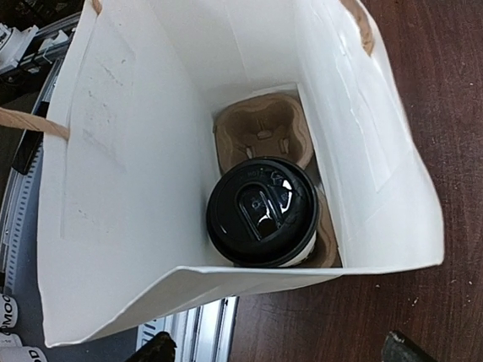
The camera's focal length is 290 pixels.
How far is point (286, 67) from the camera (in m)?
0.276
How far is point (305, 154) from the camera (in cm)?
31.8
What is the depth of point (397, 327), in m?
0.281
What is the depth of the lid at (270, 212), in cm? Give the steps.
True span ≈ 8.5 cm
Edges: (206, 212), (318, 212)
Apparent span = 318 − 206 = 112 px
Distance from the camera = focal length × true span ÷ apparent span = 290 × 8.5 ÷ 112 = 22.0 cm
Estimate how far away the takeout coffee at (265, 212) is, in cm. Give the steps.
True span ≈ 8.4 cm
Edges: (207, 212), (317, 212)
Apparent span = 317 − 207 = 110 px
Distance from the camera = focal length × true span ÷ apparent span = 290 × 8.4 ÷ 110 = 22.1 cm
